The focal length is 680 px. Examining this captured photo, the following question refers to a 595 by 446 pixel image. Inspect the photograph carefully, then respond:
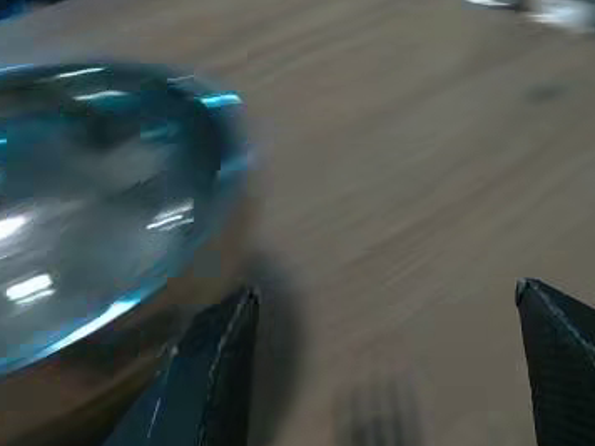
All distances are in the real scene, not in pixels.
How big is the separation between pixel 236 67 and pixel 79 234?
0.202 metres

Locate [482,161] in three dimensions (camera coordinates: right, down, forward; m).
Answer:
(0.086, -0.029, 0.315)

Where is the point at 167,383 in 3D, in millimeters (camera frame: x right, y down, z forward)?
(-15, 19, 82)

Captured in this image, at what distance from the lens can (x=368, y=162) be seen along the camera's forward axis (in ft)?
1.055

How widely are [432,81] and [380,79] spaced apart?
2.9cm

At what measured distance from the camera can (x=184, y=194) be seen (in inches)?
9.34

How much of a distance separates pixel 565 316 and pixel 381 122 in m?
0.265

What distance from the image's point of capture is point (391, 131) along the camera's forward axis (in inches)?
13.45

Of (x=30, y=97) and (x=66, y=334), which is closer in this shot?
(x=66, y=334)

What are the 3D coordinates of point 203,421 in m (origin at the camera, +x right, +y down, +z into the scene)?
(-0.010, 0.022, 0.075)

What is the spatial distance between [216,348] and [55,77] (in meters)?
0.211

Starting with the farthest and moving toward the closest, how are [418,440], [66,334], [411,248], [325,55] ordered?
[325,55]
[411,248]
[418,440]
[66,334]

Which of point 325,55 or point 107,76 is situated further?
point 325,55

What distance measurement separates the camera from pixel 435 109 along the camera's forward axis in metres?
0.355

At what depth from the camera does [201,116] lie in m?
0.249

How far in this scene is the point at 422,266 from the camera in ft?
0.869

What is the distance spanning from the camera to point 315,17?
0.463 m

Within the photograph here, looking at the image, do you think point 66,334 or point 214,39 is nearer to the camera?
point 66,334

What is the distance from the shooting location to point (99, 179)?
258mm

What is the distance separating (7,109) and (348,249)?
14.0cm

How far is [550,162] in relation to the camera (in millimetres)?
312

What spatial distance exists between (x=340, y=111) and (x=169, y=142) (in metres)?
0.131

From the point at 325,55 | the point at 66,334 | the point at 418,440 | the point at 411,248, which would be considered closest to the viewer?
the point at 66,334
